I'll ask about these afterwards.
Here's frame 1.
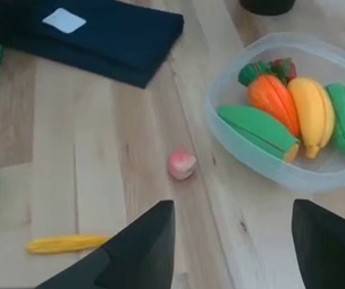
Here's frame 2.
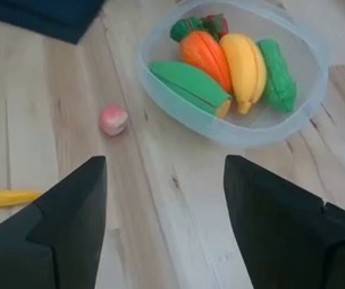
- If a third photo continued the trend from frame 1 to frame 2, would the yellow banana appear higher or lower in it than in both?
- Higher.
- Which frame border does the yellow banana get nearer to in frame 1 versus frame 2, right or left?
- Right.
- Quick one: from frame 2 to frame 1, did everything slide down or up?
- Down.
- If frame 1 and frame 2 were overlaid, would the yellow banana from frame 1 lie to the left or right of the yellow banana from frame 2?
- Right.
